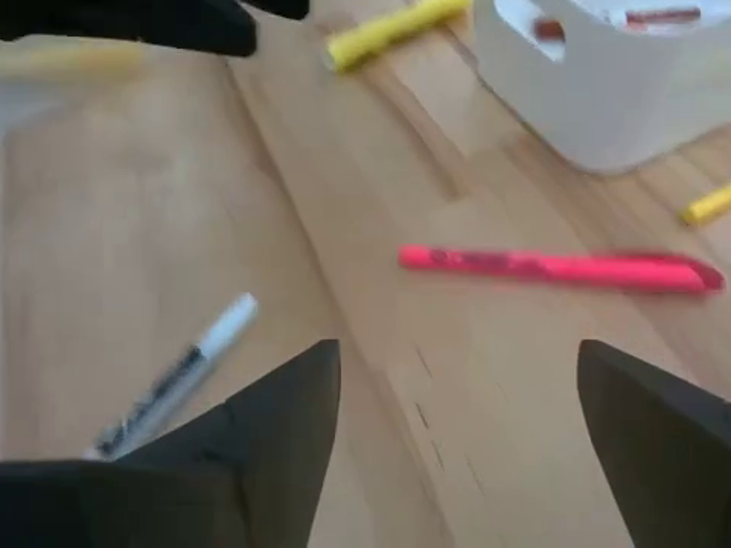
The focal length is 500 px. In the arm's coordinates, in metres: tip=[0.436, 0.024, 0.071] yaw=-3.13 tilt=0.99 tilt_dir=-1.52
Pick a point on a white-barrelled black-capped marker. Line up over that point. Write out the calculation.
White-barrelled black-capped marker: at (178, 382)
Where the gripper would land: (460, 464)
Error right in the image ≈ -0.108 m
Error up in the image ≈ 0.029 m
Image right, in the arm's axes = (cos(yaw), sin(yaw)) = (cos(-3.13), sin(-3.13)) = (-1.000, -0.012)
Image up, in the arm's axes = (-sin(yaw), cos(yaw)) = (0.012, -1.000)
Move = error right × image right + error up × image up = -0.108 × (-1.000, -0.012) + 0.029 × (0.012, -1.000) = (0.108, -0.028) m
Goal = tip + move = (0.436, 0.024) + (0.108, -0.028) = (0.544, -0.004) m
Distance to move = √(0.108² + (-0.028)²) = 0.112 m
Already lined up (within 0.02 m)? 0.112 ≥ 0.02, so no
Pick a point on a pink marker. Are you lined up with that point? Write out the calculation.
Pink marker: at (661, 273)
Where the gripper would land: (460, 464)
Error right in the image ≈ 0.088 m
Error up in the image ≈ 0.073 m
Image right, in the arm's axes = (cos(yaw), sin(yaw)) = (cos(-3.13), sin(-3.13)) = (-1.000, -0.012)
Image up, in the arm's axes = (-sin(yaw), cos(yaw)) = (0.012, -1.000)
Move = error right × image right + error up × image up = 0.088 × (-1.000, -0.012) + 0.073 × (0.012, -1.000) = (-0.087, -0.074) m
Goal = tip + move = (0.436, 0.024) + (-0.087, -0.074) = (0.349, -0.050) m
Distance to move = √((-0.087)² + (-0.074)²) = 0.114 m
Lined up (within 0.02 m)? 0.114 ≥ 0.02, so no
